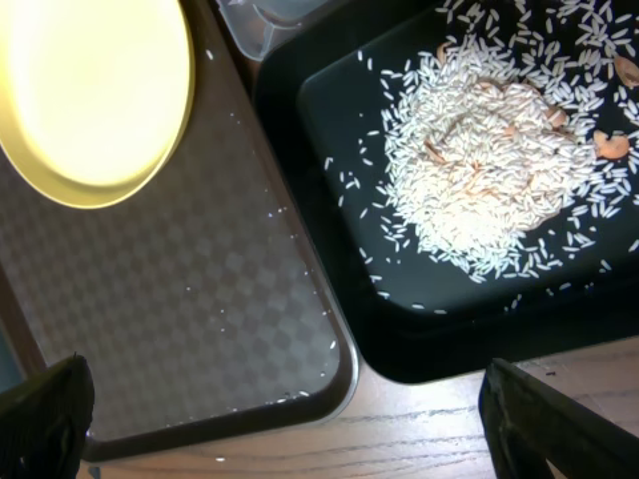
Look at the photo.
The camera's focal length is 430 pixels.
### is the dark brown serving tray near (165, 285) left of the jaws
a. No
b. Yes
b

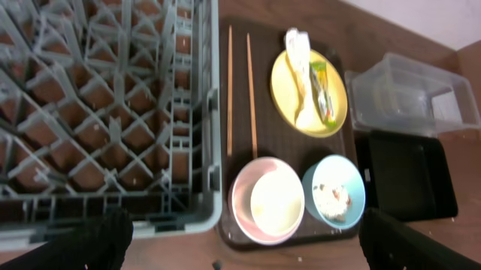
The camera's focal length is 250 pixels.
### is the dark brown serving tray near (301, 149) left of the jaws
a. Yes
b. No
b

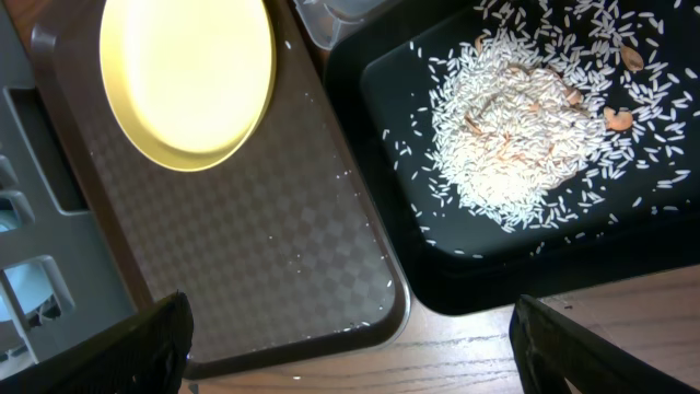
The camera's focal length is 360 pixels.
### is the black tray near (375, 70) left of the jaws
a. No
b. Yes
a

